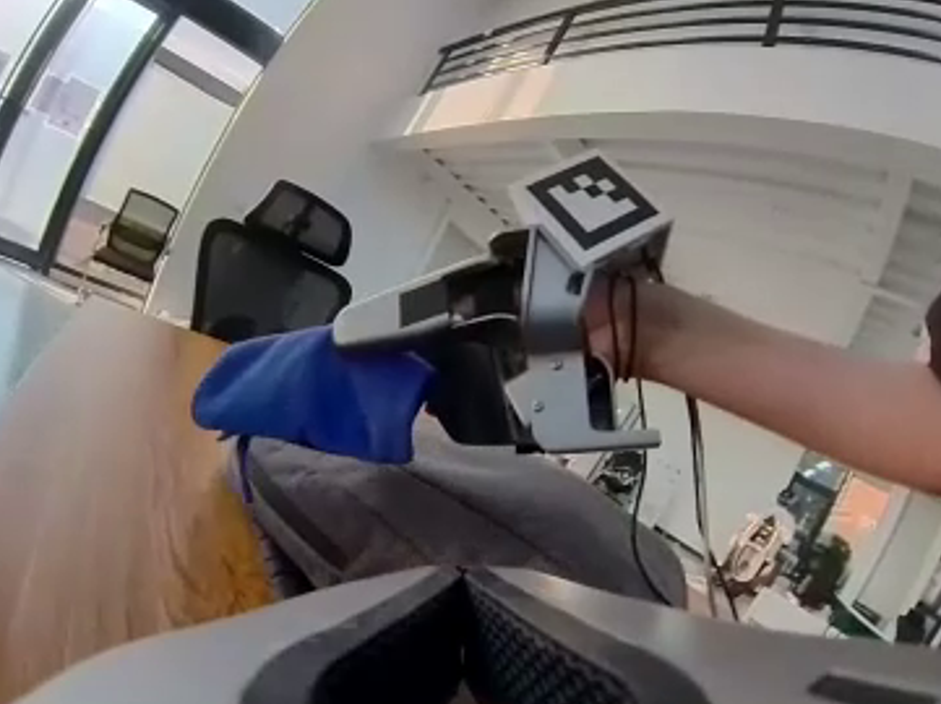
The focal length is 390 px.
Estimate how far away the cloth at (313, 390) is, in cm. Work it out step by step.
Physical size ≈ 7.0 cm
Endpoints: (303, 443), (325, 328)
Size in pixels = √((325 − 303)² + (443 − 328)²) = 117 px
Distance = focal length × physical size ÷ size in pixels = 390 × 7.0 ÷ 117 = 23.3 cm
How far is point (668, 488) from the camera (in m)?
4.563
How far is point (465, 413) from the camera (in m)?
0.237
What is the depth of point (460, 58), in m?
3.257
